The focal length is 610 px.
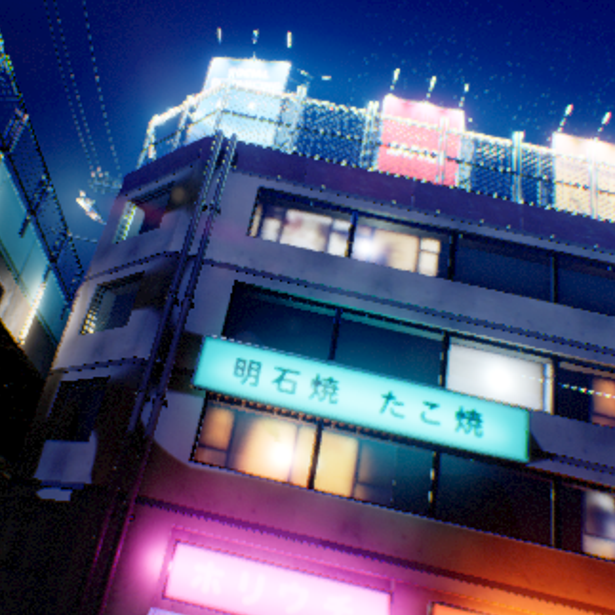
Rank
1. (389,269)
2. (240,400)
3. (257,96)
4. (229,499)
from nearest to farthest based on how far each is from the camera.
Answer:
1. (229,499)
2. (240,400)
3. (389,269)
4. (257,96)

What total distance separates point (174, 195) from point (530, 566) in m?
12.4

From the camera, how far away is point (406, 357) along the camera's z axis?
15890 millimetres

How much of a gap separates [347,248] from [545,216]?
5.73 metres

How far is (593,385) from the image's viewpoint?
16378mm

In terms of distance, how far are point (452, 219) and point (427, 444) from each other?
628cm

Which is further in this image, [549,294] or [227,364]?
[549,294]

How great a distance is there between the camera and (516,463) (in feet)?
47.4

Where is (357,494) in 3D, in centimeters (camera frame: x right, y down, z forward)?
(106, 427, 1415)

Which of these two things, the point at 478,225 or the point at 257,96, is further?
the point at 257,96

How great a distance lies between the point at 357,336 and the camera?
15906mm

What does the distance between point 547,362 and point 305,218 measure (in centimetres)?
734

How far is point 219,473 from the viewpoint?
13186mm

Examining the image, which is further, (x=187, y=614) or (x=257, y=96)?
(x=257, y=96)

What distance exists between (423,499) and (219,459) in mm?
4770

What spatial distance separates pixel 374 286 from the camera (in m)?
15.9

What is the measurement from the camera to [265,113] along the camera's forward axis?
1950cm

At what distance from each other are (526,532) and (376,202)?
8.90 meters

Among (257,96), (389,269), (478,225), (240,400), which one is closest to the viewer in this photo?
(240,400)

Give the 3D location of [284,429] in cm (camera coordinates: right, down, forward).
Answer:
(-61, 289, 1450)

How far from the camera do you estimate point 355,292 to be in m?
15.7

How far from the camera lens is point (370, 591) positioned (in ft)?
42.0

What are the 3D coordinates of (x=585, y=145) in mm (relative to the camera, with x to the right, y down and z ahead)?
(9133, -5416, 21683)
